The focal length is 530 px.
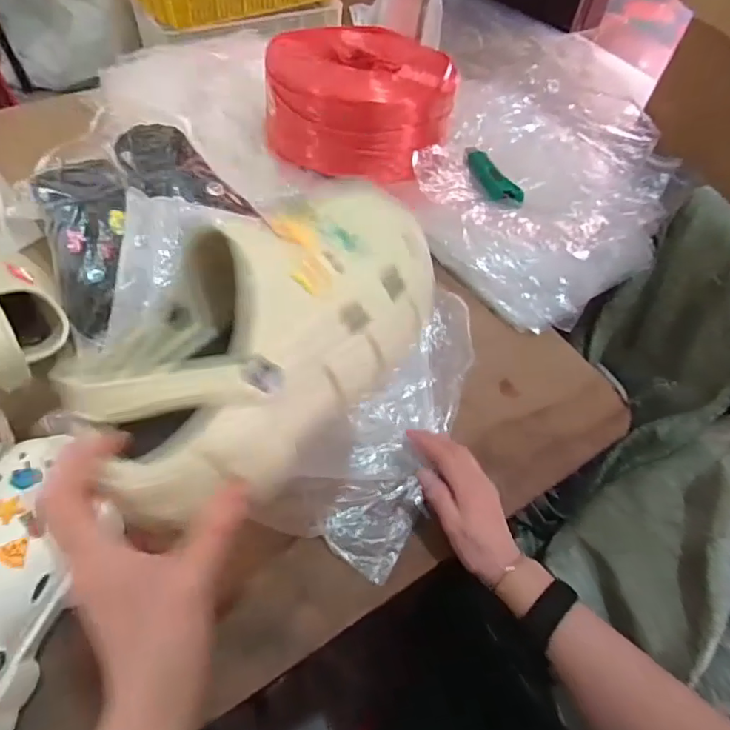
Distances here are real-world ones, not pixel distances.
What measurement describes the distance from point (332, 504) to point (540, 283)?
0.368m

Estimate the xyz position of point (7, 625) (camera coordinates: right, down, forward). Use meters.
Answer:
(-0.262, 0.191, 0.386)

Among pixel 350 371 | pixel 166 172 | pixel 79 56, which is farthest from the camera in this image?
pixel 79 56

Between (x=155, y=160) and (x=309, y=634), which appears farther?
(x=155, y=160)

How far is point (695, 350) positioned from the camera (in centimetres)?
78.4

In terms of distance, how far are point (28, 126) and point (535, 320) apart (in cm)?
90.1

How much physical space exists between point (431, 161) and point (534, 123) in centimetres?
20.2

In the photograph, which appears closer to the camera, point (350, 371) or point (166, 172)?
point (350, 371)

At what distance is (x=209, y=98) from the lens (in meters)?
0.848

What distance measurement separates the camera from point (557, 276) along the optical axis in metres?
0.649

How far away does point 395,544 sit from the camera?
499mm

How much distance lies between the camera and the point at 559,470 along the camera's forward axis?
1.760 ft

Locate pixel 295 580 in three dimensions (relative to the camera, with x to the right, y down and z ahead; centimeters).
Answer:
(-6.3, 19.5, 47.7)

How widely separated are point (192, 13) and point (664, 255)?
4.695ft

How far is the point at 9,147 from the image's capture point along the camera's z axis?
877mm

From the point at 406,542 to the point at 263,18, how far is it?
5.426ft

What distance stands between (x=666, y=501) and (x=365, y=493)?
1.708ft

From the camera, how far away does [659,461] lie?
0.788m

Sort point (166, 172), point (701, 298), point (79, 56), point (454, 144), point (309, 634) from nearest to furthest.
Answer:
point (309, 634) < point (166, 172) < point (701, 298) < point (454, 144) < point (79, 56)

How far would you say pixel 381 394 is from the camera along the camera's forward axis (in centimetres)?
58.6

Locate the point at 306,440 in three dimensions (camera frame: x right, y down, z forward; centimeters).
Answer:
(-6.4, 8.3, 57.9)

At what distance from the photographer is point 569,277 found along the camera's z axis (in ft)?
2.123

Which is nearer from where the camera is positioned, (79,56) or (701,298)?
(701,298)
